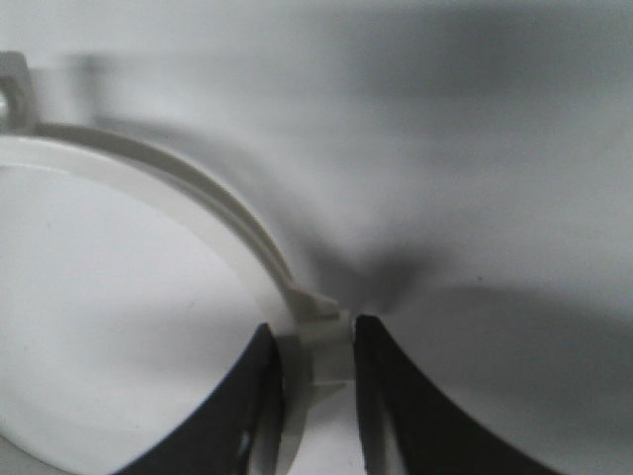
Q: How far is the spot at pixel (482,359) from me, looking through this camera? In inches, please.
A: 5.5 in
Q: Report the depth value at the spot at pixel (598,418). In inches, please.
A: 5.5 in
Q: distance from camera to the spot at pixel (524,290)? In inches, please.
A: 5.3 in
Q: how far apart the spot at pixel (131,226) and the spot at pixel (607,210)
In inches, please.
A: 4.9 in
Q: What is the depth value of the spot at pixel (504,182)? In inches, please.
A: 5.1 in
